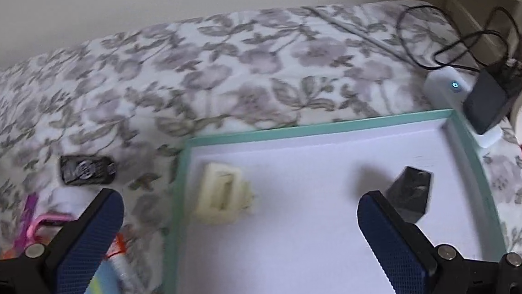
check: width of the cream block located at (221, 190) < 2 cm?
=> No
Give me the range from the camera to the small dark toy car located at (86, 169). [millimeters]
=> 258 mm
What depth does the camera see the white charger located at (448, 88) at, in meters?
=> 0.260 m
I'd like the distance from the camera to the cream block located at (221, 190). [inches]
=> 9.5 in
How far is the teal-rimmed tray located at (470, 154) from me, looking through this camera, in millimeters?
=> 211 mm
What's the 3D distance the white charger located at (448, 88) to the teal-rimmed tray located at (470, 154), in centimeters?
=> 8.6 cm
